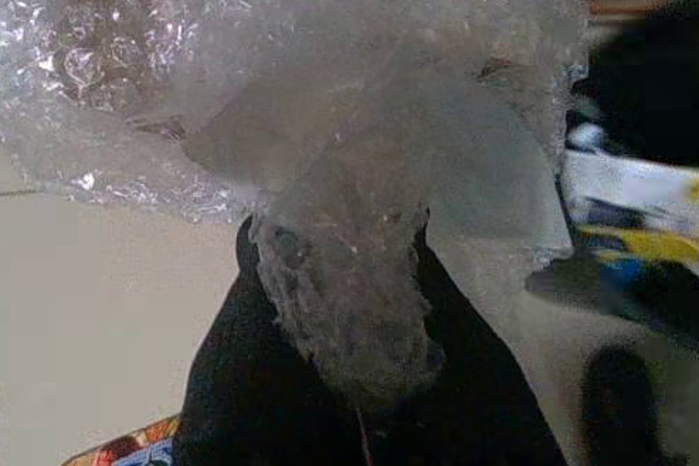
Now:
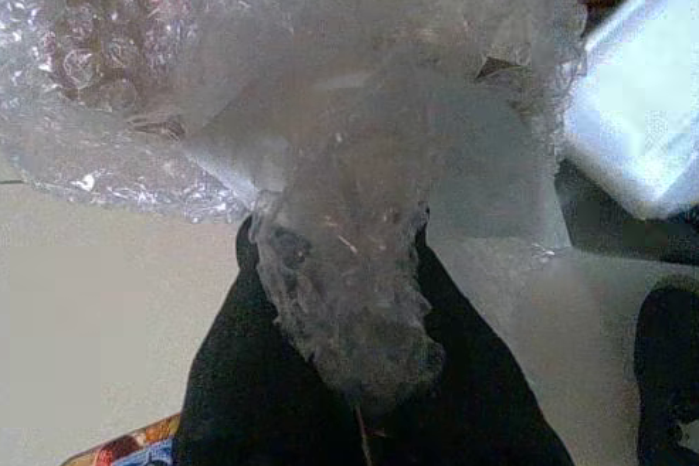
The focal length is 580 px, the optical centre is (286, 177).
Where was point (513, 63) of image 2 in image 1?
moved
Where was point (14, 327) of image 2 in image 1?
out of view
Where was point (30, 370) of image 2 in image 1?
[12, 378]
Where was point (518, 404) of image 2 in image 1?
on the gripper
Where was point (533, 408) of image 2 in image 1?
on the gripper
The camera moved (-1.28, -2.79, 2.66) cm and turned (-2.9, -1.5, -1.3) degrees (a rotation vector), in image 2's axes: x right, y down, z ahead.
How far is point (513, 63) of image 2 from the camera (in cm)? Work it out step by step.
In image 1: it moved, so can't triangulate
Depth by eye ≈ 10.9 cm
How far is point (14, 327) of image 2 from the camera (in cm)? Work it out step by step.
In image 1: out of view, so can't triangulate
Depth by eye ≈ 66.1 cm
